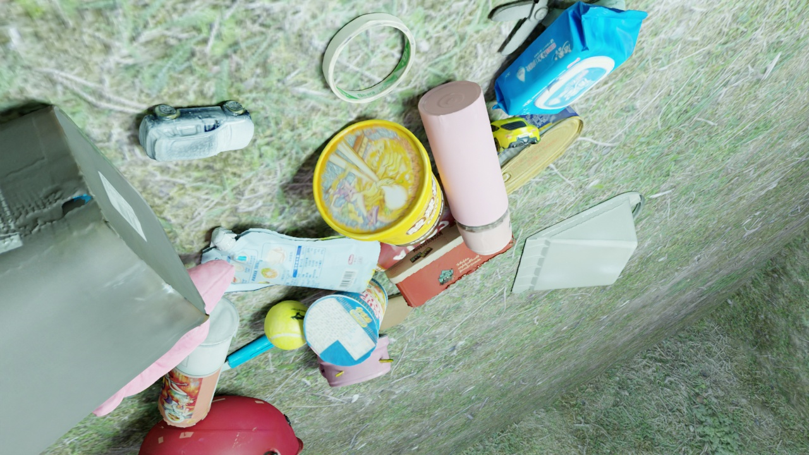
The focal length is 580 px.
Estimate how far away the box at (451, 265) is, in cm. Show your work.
Opposite edges: (410, 306), (512, 241)
Real size across the view: about 16.2 cm
Size in the image = sqrt((512 - 410)^2 + (306 - 241)^2) = 121 px
Distance from the camera = focal length * real size / size in the image = 580 * 16.2 / 121 = 77.7 cm
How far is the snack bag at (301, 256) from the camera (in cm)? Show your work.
Opposite edges: (201, 259), (377, 263)
Real size across the view: about 19.8 cm
Size in the image = sqrt((377 - 201)^2 + (263 - 259)^2) = 176 px
Distance from the camera = focal length * real size / size in the image = 580 * 19.8 / 176 = 65.2 cm
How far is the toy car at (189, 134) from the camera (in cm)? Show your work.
Opposite edges: (138, 135), (254, 128)
Real size across the view: about 9.4 cm
Size in the image = sqrt((254 - 138)^2 + (135 - 128)^2) = 116 px
Distance from the camera = focal length * real size / size in the image = 580 * 9.4 / 116 = 47.0 cm
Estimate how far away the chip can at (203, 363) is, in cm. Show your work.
Opposite edges: (222, 297), (176, 427)
Real size across the view: about 17.1 cm
Size in the image = sqrt((222 - 176)^2 + (427 - 297)^2) = 138 px
Distance from the camera = focal length * real size / size in the image = 580 * 17.1 / 138 = 71.9 cm
